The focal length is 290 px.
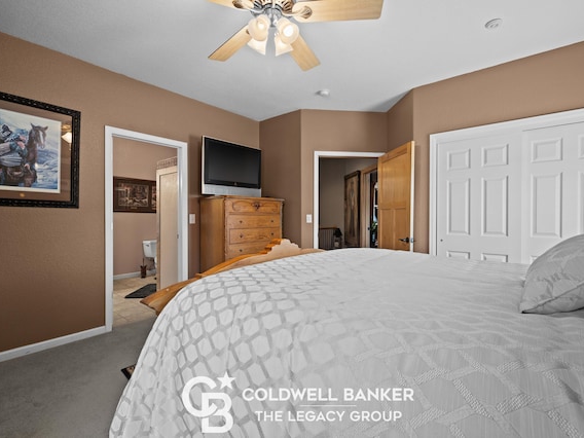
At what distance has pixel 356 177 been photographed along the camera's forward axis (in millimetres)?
6064

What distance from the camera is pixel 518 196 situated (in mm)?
2641

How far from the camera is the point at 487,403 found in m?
0.52

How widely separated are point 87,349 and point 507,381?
3.10 meters

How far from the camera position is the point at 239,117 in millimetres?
4168

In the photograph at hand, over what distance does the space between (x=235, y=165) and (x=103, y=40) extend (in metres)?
1.85

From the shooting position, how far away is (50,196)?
258 centimetres

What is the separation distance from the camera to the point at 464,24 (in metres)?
2.14

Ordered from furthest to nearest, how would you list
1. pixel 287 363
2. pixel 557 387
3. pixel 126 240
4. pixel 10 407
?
pixel 126 240
pixel 10 407
pixel 287 363
pixel 557 387

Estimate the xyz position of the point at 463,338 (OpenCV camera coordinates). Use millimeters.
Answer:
(384, 268, 630)

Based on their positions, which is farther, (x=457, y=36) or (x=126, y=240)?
(x=126, y=240)

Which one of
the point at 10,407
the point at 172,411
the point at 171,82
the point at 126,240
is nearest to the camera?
the point at 172,411

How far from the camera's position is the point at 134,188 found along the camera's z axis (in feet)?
18.2

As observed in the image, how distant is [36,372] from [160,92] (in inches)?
113

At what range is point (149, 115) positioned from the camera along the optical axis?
3.24 m

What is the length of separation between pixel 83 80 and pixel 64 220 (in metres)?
1.33

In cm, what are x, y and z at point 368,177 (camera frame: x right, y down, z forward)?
(148, -80, 544)

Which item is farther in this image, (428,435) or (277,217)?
(277,217)

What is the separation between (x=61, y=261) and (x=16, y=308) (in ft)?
1.50

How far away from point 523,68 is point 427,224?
5.56 ft

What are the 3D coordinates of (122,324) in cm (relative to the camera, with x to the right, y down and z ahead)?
(-182, 114, 312)

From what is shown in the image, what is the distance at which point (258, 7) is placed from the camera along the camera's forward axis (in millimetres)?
1750
